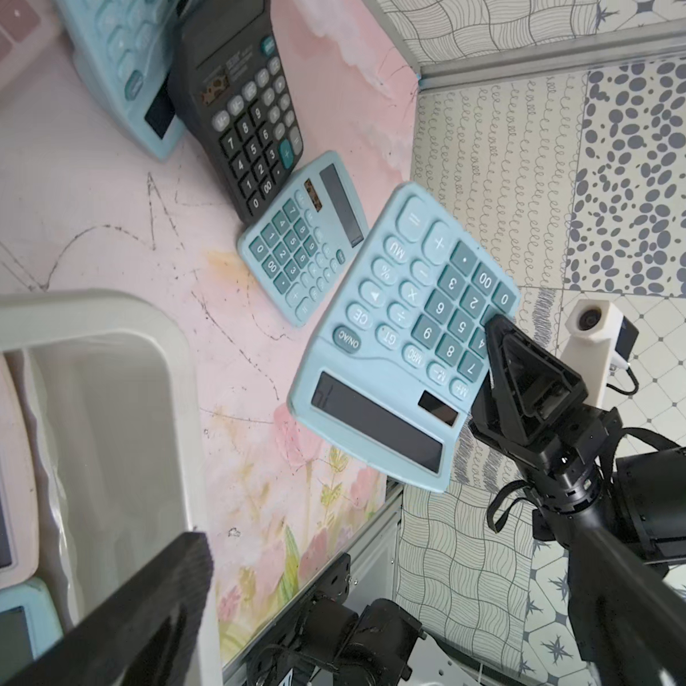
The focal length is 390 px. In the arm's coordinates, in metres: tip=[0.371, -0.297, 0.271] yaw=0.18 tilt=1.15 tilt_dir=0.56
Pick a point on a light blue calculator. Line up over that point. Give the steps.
Light blue calculator: pixel (402, 332)
Going straight down, the gripper lands at: (8, 423)
Offset right in the image ~ 0.130 m
Offset up in the image ~ 0.035 m
Image right, in the arm's axes = (cos(yaw), sin(yaw)) = (cos(0.18), sin(0.18)) = (0.984, 0.179)
Image up, in the arm's axes = (-sin(yaw), cos(yaw)) = (-0.179, 0.984)
Move = offset right * image right + offset up * image up = 0.130 * (0.984, 0.179) + 0.035 * (-0.179, 0.984) = (0.122, 0.058) m
Goal = tip + move = (0.371, -0.297) + (0.122, 0.058) = (0.493, -0.239) m
Length of the move = sqrt(0.122**2 + 0.058**2) = 0.135 m
Lined up before the move (within 0.02 m)? 0.135 >= 0.02, so no
